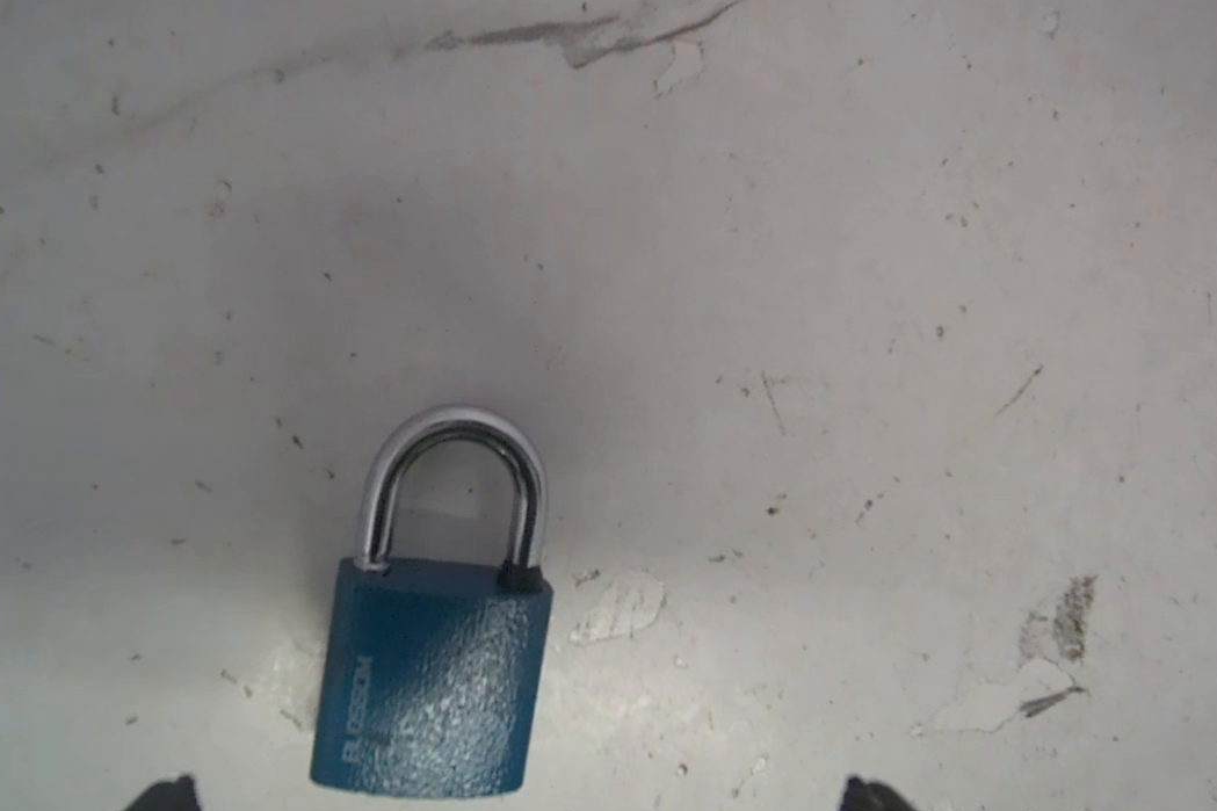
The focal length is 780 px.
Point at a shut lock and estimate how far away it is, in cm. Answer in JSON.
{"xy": [428, 679], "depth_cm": 13.1}
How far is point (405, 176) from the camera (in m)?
0.133
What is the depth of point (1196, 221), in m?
0.164
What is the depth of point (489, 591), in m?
0.133
